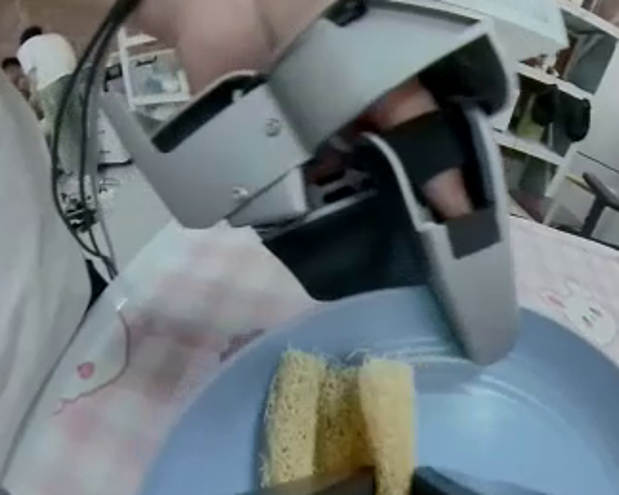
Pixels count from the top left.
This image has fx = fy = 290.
**Question:** Could you tell me how far apart pixel x=554, y=383 and pixel x=490, y=232 really are? Tell me briefly.
**Answer:** Somewhere around 9.7 cm.

**Question:** If I drew a straight line from pixel x=362, y=236 to pixel x=348, y=98, how long would it be? Answer in a sentence.
**Answer:** I'd say 7.2 cm.

**Question:** Next, the distance between pixel x=610, y=260 and pixel x=369, y=381. Answer in a sentence.
**Answer:** It's about 40.7 cm.

**Question:** Is pixel x=369, y=381 in excess of 20 cm from the lens? (Y/N)
**Answer:** N

